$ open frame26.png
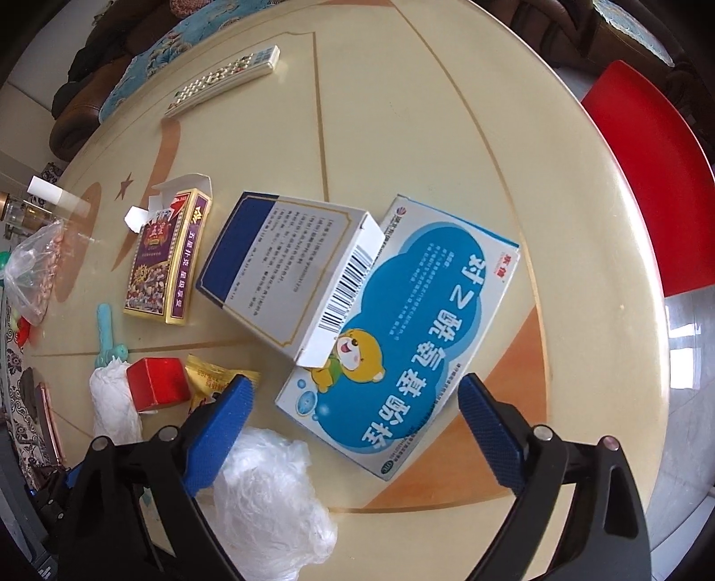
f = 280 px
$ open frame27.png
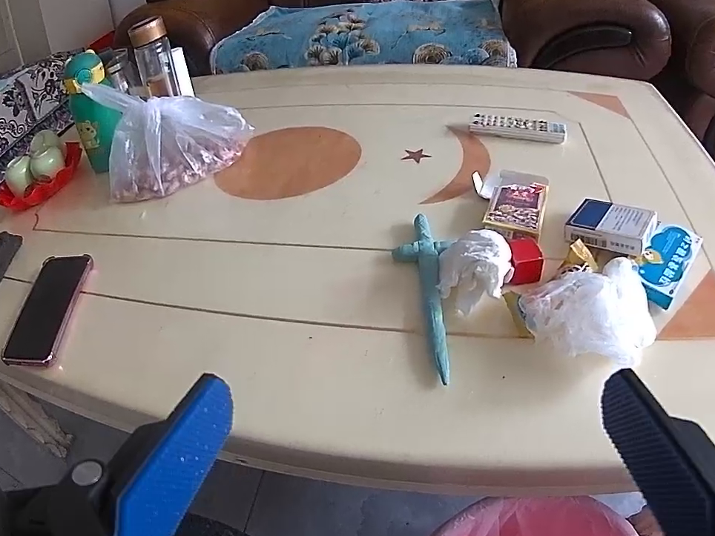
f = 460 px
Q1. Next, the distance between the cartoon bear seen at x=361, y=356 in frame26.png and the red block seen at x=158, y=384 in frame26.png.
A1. 0.123 meters.

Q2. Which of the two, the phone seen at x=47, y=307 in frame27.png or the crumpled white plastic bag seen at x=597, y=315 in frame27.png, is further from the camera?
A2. The phone.

